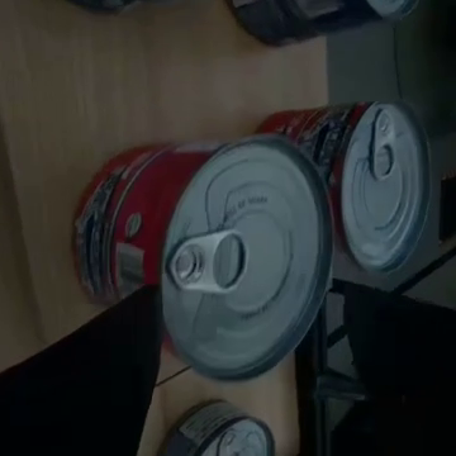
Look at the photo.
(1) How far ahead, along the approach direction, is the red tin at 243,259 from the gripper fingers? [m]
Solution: 0.032 metres
